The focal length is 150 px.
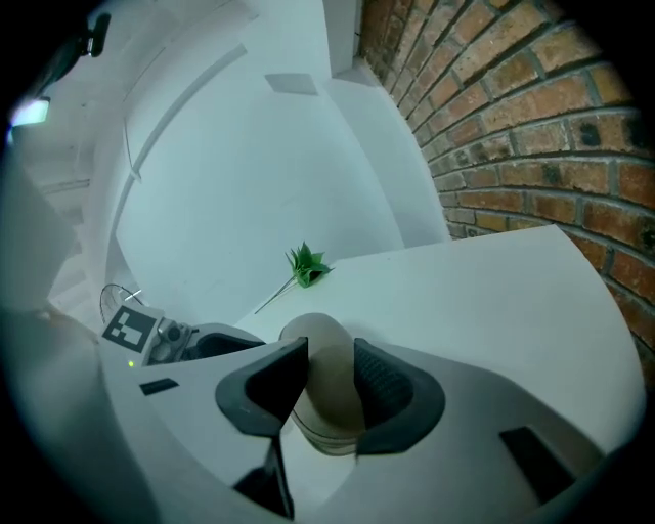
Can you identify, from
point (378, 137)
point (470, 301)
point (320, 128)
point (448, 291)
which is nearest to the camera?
point (470, 301)

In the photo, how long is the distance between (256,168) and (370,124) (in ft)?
1.808

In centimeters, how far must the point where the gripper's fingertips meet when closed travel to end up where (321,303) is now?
23.7

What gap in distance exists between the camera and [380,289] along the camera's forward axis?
0.280 metres

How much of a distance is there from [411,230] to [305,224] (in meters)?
0.476

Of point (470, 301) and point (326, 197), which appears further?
point (326, 197)

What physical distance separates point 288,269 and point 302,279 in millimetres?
376

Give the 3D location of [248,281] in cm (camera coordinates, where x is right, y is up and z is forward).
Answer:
(-48.7, -12.4, 86.1)

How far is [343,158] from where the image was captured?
0.613 metres

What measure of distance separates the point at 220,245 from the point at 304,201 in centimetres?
56.2

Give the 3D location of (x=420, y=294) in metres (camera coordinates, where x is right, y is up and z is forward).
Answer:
(0.138, -0.050, 0.212)

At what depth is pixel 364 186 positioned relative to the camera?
2.128 feet

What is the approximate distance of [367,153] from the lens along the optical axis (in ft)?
1.590

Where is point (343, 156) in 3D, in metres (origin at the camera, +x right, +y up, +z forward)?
(0.064, 0.472, 0.610)

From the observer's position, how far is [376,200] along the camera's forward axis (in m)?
0.624

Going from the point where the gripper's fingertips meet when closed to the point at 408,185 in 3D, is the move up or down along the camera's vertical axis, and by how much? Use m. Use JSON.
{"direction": "up", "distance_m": 0.336}

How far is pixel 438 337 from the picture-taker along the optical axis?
0.455 ft

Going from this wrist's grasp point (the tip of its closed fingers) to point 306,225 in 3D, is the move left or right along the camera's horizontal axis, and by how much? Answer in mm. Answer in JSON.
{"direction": "left", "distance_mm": 103}

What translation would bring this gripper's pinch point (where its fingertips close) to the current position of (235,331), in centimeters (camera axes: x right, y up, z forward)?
(-12.6, -4.7, 8.3)

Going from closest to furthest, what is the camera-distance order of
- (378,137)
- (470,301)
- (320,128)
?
(470,301)
(378,137)
(320,128)

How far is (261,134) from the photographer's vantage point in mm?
588

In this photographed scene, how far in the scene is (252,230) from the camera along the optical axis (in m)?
0.753

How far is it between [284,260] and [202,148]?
81.9cm

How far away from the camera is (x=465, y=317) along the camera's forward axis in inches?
5.37

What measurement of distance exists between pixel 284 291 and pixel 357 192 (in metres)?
0.527

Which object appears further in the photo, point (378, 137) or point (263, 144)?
point (263, 144)

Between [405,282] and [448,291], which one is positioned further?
[405,282]
